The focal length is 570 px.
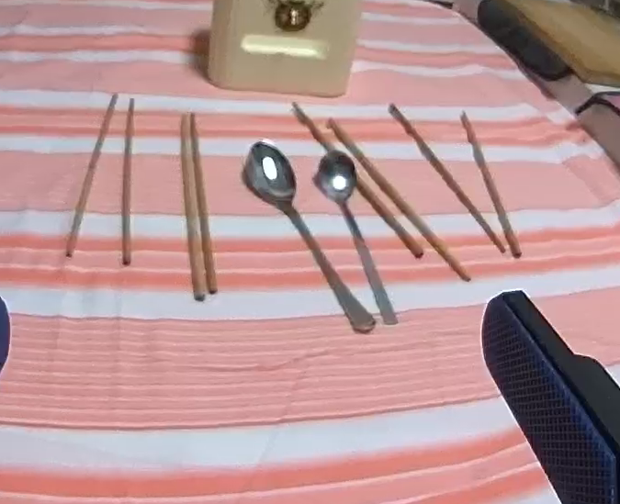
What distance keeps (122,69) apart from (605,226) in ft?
1.773

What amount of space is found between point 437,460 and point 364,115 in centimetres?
39.4

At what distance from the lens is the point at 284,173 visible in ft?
1.541

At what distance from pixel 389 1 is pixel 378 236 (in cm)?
61.5

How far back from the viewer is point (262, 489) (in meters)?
0.281

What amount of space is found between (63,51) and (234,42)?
0.712 feet

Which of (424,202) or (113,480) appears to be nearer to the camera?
(113,480)

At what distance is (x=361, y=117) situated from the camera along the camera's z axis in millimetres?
591

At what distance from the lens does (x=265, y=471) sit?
29.0 cm

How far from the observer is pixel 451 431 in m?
0.326

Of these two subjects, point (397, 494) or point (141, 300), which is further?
point (141, 300)

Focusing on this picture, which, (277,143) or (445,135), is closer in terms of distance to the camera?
(277,143)

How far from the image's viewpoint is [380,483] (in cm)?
29.3

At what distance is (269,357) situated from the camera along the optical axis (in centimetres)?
35.0

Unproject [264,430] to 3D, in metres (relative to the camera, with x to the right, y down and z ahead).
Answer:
(-0.023, 0.101, 0.310)

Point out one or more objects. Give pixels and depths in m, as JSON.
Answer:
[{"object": "pink-and-white striped cloth", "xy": [230, 407], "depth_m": 0.318}, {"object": "cream utensil holder", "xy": [284, 33], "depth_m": 0.555}]

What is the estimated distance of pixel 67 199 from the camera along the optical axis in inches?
16.52

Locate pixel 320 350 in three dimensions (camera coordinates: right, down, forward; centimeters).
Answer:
(0.7, 6.3, 36.0)
